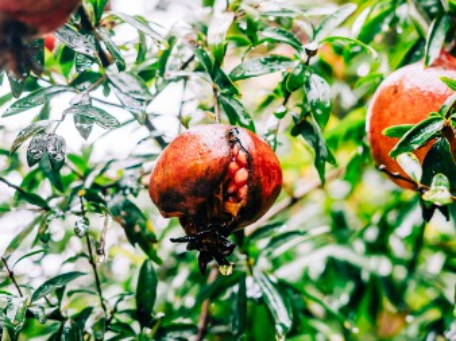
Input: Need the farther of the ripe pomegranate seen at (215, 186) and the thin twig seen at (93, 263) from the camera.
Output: thin twig
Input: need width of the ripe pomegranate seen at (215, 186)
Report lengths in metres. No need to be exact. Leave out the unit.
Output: 0.08
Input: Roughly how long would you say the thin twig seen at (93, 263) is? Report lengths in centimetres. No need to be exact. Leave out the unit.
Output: 9
